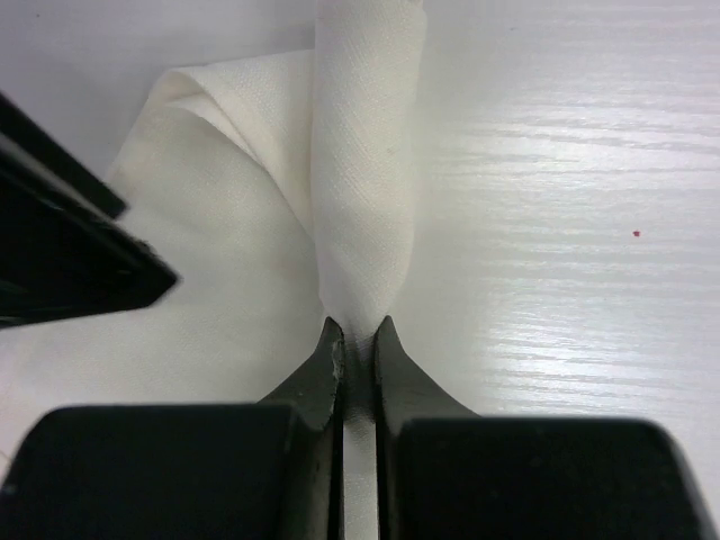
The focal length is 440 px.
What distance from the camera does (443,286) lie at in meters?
0.156

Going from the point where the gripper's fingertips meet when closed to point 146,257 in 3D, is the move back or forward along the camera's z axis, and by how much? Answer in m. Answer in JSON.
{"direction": "back", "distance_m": 0.033}

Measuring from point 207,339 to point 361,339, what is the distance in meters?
0.078

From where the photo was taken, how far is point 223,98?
0.477 ft

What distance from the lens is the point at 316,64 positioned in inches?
5.45

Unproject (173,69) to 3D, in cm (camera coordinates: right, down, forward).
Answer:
(-6.7, -7.0, 15.1)

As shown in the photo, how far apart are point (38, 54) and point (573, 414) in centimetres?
24.4

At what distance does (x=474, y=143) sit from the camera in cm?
14.9

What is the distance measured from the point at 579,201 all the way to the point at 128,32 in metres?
0.174

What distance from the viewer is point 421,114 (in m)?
0.150

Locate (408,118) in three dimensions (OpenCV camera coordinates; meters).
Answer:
(0.014, -0.051, 0.147)

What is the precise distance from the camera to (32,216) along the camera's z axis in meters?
0.095

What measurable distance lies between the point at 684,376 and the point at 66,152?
0.224m

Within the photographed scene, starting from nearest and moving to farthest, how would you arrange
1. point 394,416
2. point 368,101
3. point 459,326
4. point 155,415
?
1. point 155,415
2. point 394,416
3. point 368,101
4. point 459,326

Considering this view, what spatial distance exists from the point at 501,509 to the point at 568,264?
0.134m

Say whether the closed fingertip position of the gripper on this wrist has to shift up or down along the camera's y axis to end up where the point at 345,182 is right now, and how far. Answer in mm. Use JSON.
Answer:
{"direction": "up", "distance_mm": 46}

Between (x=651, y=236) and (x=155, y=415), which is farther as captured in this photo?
(x=651, y=236)

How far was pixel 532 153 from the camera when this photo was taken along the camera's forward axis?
14.6 centimetres

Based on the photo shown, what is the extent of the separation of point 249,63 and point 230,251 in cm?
6.6

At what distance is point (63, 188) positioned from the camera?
97mm

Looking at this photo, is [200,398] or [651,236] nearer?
[651,236]

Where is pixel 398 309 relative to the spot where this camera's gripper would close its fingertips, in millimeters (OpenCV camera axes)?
(13, -5, 10)

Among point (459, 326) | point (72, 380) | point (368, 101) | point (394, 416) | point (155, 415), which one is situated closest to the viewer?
point (155, 415)

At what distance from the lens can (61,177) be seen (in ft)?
0.492

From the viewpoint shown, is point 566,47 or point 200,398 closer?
point 566,47

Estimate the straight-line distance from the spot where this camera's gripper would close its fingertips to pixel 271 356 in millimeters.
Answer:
43

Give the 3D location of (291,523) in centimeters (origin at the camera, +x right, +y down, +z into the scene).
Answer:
(-0.6, 2.0, 3.5)
